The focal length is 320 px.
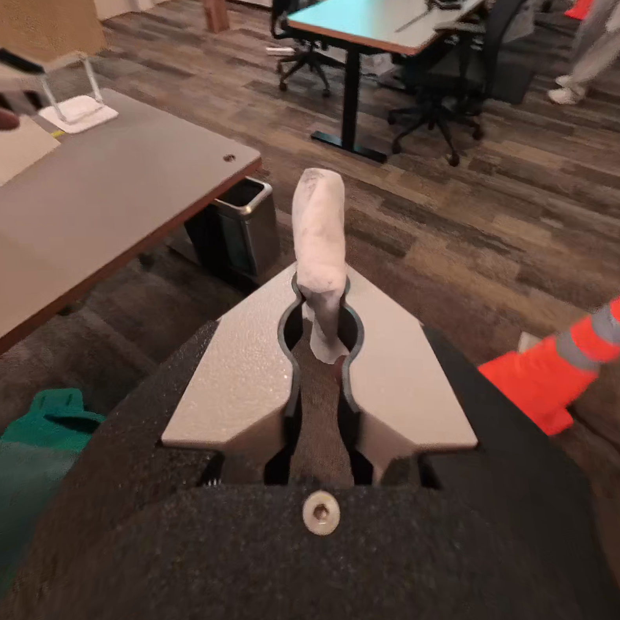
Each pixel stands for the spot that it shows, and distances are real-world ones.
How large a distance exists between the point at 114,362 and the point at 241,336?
57.18 inches

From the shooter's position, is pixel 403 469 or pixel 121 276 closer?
pixel 403 469

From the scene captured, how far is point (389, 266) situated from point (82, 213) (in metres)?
1.214

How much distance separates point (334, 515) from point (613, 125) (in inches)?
135.77

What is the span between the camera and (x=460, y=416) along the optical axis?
2.71 inches

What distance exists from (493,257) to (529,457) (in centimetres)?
176.4

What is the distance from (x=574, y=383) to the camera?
840 millimetres

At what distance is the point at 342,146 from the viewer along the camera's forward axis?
81.68 inches

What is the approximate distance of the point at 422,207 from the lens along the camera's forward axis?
5.797 ft

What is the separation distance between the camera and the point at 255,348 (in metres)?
0.087

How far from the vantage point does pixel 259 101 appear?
8.157ft

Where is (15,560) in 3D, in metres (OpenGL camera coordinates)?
(-0.149, -0.126, -0.177)

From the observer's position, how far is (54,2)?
0.806 meters

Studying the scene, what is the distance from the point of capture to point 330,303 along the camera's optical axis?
4.48 inches

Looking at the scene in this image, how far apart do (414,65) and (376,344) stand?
2230mm

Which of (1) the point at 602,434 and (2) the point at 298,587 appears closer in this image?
(2) the point at 298,587

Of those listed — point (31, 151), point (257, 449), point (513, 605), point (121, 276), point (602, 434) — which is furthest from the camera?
point (121, 276)

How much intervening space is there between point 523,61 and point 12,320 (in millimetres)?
4233

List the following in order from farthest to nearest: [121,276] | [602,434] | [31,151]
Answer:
1. [121,276]
2. [602,434]
3. [31,151]

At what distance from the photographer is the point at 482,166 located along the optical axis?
1.958 meters

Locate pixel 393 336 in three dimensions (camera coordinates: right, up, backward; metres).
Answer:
(0.024, -0.007, -0.090)

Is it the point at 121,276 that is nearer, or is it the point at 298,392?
the point at 298,392

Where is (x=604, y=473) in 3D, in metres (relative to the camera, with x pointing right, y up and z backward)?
(0.979, -0.535, -1.043)
